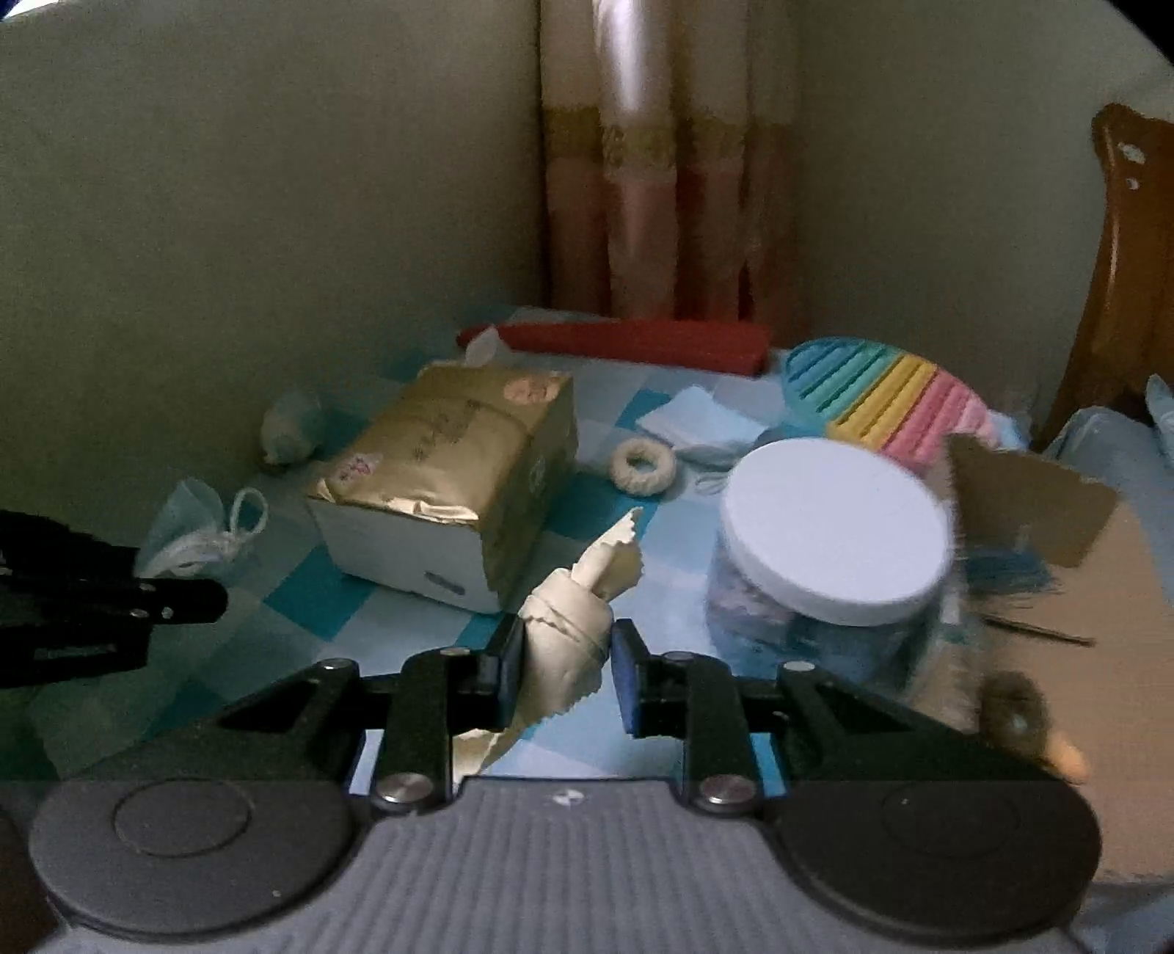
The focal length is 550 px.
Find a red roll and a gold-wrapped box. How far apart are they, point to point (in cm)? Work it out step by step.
Red roll: at (632, 342), depth ~ 43.8 cm
Gold-wrapped box: at (456, 478), depth ~ 23.1 cm
Difference across the image ~ 15.8 cm
Depth difference = 43.8 - 23.1 = 20.7 cm
Distance = sqrt(difference across the image**2 + depth difference**2) = sqrt(15.8**2 + 20.7**2) = 26.0 cm
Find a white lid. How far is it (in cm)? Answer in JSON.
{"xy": [837, 529], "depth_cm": 18.6}
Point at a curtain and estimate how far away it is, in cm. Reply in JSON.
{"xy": [661, 184], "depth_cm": 46.6}
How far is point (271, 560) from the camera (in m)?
0.28
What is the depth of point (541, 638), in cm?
14.2
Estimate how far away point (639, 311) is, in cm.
55.9
